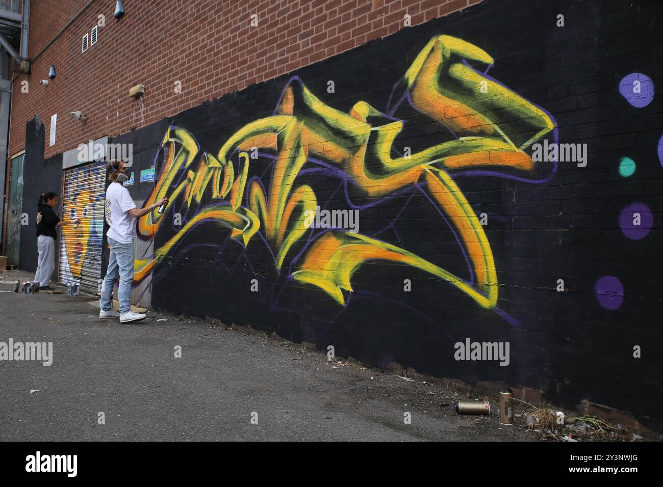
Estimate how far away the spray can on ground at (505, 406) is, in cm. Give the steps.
Edge pixels: (506, 387), (506, 425)
Actual size ≈ 24.7 cm
Size in the image = 425 − 387 = 38 px
Focal length ≈ 510 px
Depth = focal length × actual size ÷ size in the image = 510 × 24.7 ÷ 38 = 331.5 cm
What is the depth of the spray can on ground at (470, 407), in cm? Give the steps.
Edge pixels: (455, 407), (490, 408)
Actual size ≈ 23.9 cm
Size in the image = √((490 − 455)² + (408 − 407)²) = 35 px
Depth = focal length × actual size ÷ size in the image = 510 × 23.9 ÷ 35 = 348.3 cm
